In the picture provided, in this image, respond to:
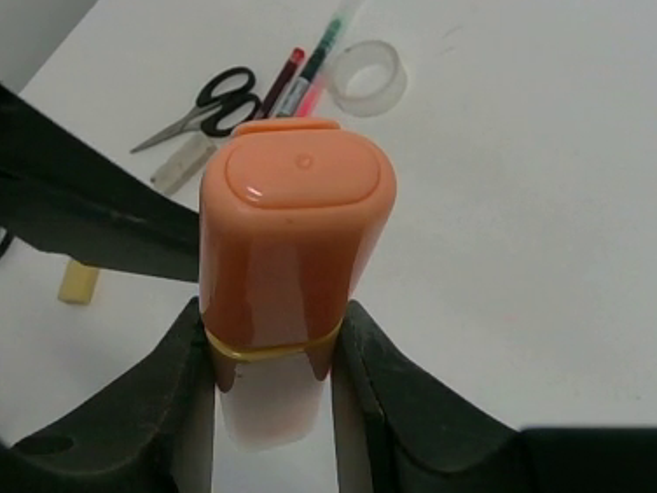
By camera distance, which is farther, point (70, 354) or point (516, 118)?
point (70, 354)

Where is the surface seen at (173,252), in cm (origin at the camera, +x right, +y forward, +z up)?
(-3.6, 15.7, -0.1)

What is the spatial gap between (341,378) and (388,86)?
0.353 metres

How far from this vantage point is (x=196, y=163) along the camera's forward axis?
49.4cm

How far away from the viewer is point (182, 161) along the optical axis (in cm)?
49.6

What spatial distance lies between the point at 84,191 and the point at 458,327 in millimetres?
282

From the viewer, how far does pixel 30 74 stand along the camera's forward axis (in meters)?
0.711

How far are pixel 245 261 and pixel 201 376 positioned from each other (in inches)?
1.01

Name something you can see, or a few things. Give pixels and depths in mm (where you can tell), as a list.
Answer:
- tape ring (369, 76)
- counter (591, 135): 401 mm
- orange-capped marker (294, 222): 82 mm

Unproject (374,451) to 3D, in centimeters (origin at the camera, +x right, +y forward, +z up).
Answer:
(0.5, 7.7, -2.3)

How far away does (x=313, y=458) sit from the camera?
0.385 metres

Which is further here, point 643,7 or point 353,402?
point 643,7

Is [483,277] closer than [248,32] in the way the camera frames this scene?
Yes

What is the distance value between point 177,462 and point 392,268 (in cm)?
33.8

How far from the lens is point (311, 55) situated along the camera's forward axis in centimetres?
49.6

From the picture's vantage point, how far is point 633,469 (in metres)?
0.035

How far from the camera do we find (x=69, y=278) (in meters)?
0.486

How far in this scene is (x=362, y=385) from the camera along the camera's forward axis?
98mm
